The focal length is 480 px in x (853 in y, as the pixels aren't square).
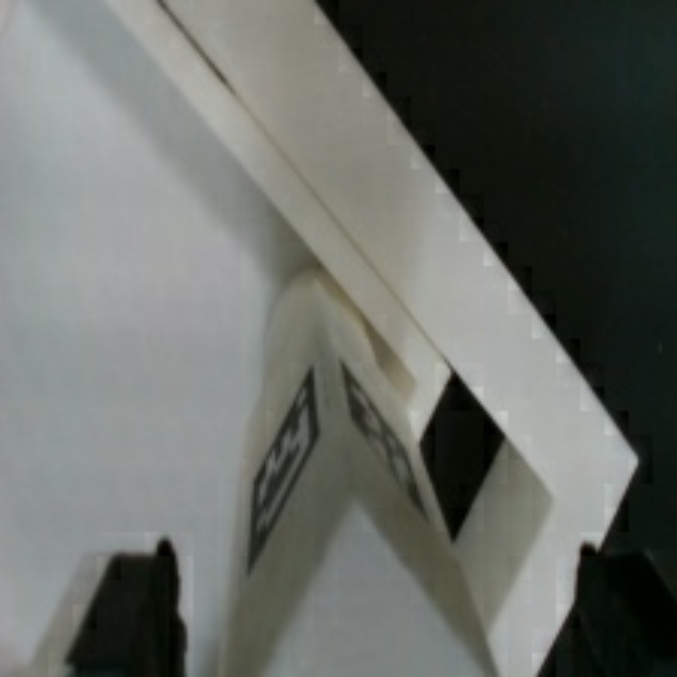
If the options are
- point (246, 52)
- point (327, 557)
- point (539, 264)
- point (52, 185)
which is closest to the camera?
point (327, 557)

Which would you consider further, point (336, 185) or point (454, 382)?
point (454, 382)

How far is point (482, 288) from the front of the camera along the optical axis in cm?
12.7

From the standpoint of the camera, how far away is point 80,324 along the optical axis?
5.53 inches

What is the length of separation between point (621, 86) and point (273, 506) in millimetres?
135

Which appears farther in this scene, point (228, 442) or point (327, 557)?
point (228, 442)

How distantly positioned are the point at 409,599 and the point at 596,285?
129mm

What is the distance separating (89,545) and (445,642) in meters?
0.129

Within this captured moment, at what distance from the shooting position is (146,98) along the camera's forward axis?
13.3 centimetres

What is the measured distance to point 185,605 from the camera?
16.0 centimetres

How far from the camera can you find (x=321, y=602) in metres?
0.062

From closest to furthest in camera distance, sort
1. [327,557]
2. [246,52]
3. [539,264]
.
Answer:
[327,557] < [246,52] < [539,264]

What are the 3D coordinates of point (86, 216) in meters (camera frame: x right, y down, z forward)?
(-0.073, -0.019, 0.136)

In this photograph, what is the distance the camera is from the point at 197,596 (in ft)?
0.525

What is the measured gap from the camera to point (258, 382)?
5.92 inches

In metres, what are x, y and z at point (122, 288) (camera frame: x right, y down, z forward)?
(-0.065, -0.007, 0.140)

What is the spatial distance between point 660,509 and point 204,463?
169 millimetres

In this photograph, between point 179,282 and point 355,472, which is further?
point 179,282

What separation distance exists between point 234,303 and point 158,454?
0.037m

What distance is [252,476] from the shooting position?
4.15 inches

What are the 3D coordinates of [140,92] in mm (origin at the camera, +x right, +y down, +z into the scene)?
(-56, -37, 132)

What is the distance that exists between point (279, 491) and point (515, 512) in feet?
0.312

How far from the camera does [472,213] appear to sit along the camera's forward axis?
6.01 inches
